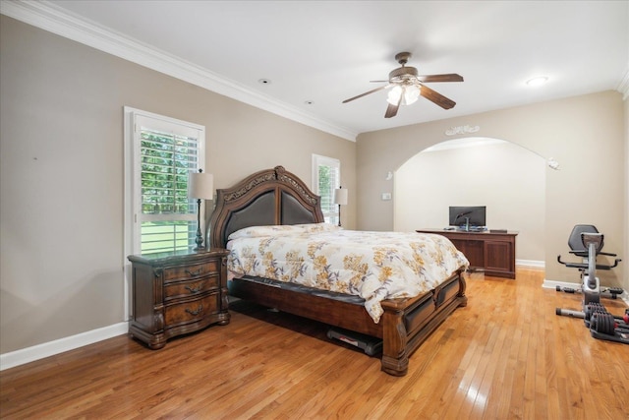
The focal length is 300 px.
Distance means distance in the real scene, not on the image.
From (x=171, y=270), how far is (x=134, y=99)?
1763mm

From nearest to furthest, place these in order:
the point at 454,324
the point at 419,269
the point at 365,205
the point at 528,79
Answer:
the point at 419,269, the point at 454,324, the point at 528,79, the point at 365,205

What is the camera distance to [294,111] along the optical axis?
4.93m

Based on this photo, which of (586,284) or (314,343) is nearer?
(314,343)

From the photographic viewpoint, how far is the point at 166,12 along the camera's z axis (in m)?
2.51

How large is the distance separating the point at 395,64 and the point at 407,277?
96.2 inches

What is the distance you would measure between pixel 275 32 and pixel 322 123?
284 centimetres

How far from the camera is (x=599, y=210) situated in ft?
14.0

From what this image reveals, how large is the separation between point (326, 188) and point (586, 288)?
13.0 ft

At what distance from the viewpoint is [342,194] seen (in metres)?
5.54

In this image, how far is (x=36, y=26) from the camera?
2441 mm

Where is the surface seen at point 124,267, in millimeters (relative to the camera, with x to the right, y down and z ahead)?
(-1860, 558, 2908)

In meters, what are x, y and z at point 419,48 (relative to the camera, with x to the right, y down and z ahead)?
(1.08, -1.67, 3.08)

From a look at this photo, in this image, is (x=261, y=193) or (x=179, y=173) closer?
(x=179, y=173)

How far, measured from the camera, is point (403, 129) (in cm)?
596

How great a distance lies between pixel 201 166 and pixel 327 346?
246 cm

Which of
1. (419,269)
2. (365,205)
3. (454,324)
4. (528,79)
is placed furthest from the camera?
(365,205)

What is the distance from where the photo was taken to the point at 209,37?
2.88m

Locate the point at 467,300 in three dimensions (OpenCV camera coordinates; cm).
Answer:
(198, 117, 386)

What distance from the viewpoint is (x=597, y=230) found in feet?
13.7

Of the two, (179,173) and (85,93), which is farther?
(179,173)

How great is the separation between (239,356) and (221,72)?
10.3 feet

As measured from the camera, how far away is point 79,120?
2.65m
